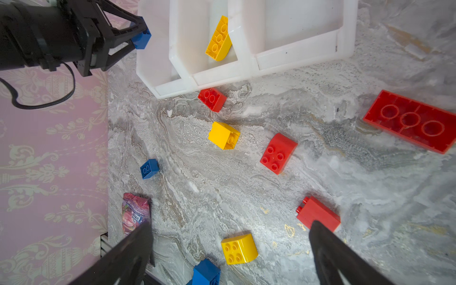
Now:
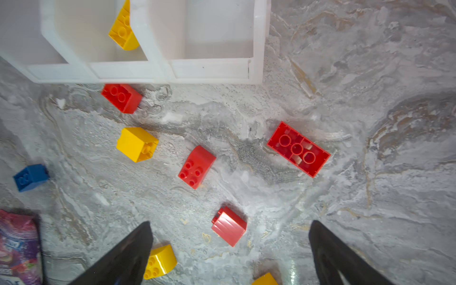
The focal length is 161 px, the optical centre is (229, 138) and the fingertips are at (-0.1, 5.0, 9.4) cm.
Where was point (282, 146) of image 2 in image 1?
[387, 118]
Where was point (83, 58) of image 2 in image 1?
[190, 72]
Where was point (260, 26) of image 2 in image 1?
out of view
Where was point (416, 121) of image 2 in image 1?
out of view
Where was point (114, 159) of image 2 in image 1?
[203, 152]
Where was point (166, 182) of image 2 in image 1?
[247, 171]
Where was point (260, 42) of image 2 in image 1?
[351, 7]
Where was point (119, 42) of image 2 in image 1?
[213, 56]
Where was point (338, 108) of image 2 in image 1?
out of view
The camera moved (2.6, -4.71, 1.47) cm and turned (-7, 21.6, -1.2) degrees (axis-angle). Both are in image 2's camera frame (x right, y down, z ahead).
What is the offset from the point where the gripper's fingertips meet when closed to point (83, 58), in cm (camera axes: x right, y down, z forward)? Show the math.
In image 1: (190, 72)
Lens distortion: small
Corrected for the turn = (190, 72) rotated by (7, -21.6, 1.2) degrees = (112, 30)
Parallax in x = 112 − 83 = 29 px
Pixels from centre = 112 − 229 = -117 px
Depth = (focal length × move right − pixels from centre × move ahead) ÷ parallax = (161 × 2.6 − (-117) × 1.47) ÷ 29 = (418.6 − (-171.99)) ÷ 29 = 590.59 ÷ 29 = 20.4 cm
Right of the camera ≈ -18.6 cm
Down from the camera ≈ -9.6 cm
Offset = (right, down, depth) − fingertips = (-18.6, -9.6, 20.4) − (-0.1, 5.0, 9.4) = (-18.5, -14.6, 11.0) cm
Between the fingers? no
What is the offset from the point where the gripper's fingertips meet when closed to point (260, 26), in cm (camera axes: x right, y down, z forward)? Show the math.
In image 1: out of view, so can't triangulate
Depth ≈ 13.6 cm
Right of the camera ≈ 2.7 cm
Down from the camera ≈ -8.9 cm
Offset = (right, down, depth) − fingertips = (2.7, -8.9, 13.6) − (-0.1, 5.0, 9.4) = (2.8, -13.9, 4.2) cm
Between the fingers? no
